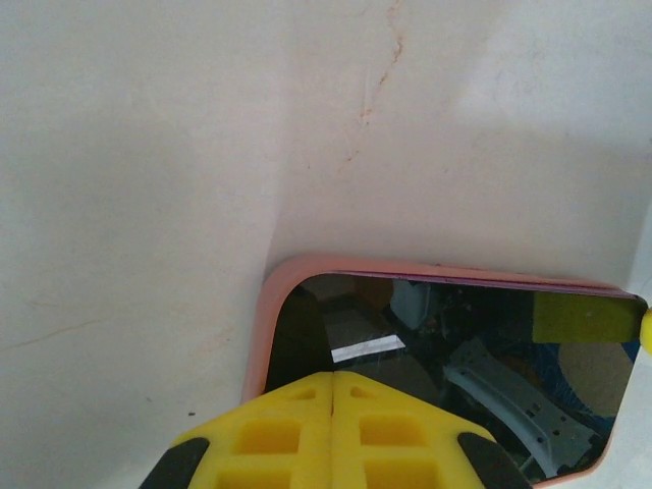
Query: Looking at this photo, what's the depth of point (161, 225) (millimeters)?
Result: 82
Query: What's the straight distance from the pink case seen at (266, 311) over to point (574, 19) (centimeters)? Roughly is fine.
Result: 14
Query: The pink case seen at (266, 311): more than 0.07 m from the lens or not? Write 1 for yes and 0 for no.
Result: 1
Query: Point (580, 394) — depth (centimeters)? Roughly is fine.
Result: 15
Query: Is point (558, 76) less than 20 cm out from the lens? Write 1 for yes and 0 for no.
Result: 1
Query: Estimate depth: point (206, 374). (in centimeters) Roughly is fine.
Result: 9
